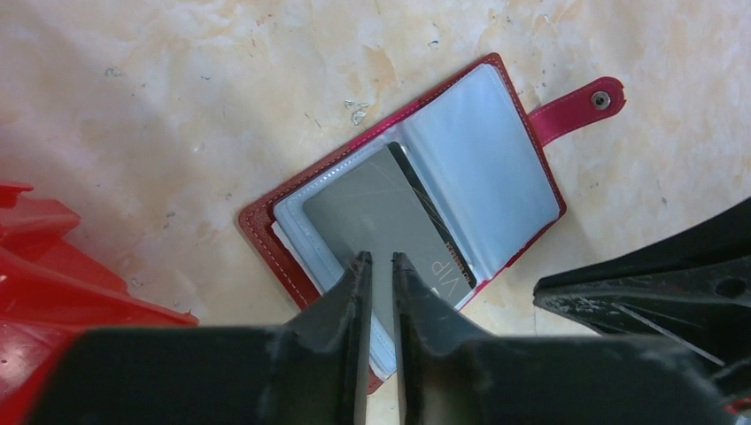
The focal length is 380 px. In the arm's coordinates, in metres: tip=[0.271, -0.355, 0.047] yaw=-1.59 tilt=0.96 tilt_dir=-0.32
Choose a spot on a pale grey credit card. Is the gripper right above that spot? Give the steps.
Pale grey credit card: at (371, 212)
Where the gripper would land: (354, 255)
Error right in the picture ~ 0.004 m
Error up in the picture ~ 0.020 m
Picture right, in the arm's axes = (cos(yaw), sin(yaw)) = (cos(-1.59), sin(-1.59)) = (-0.019, -1.000)
Picture up, in the arm's axes = (-sin(yaw), cos(yaw)) = (1.000, -0.019)
Move = error right * picture right + error up * picture up = 0.004 * (-0.019, -1.000) + 0.020 * (1.000, -0.019) = (0.020, -0.004) m
Target = tip + move = (0.271, -0.355) + (0.020, -0.004) = (0.291, -0.359) m
Length of the move = sqrt(0.020**2 + (-0.004)**2) = 0.02040 m
Lined up (within 0.02 m)? 0.02040 >= 0.02, so no
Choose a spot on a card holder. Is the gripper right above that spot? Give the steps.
Card holder: at (460, 132)
Where the gripper would land: (354, 255)
Error right in the picture ~ 0.051 m
Error up in the picture ~ 0.061 m
Picture right, in the arm's axes = (cos(yaw), sin(yaw)) = (cos(-1.59), sin(-1.59)) = (-0.019, -1.000)
Picture up, in the arm's axes = (-sin(yaw), cos(yaw)) = (1.000, -0.019)
Move = error right * picture right + error up * picture up = 0.051 * (-0.019, -1.000) + 0.061 * (1.000, -0.019) = (0.060, -0.052) m
Target = tip + move = (0.271, -0.355) + (0.060, -0.052) = (0.331, -0.407) m
Length of the move = sqrt(0.060**2 + (-0.052)**2) = 0.079 m
Lined up (within 0.02 m)? 0.079 >= 0.02, so no
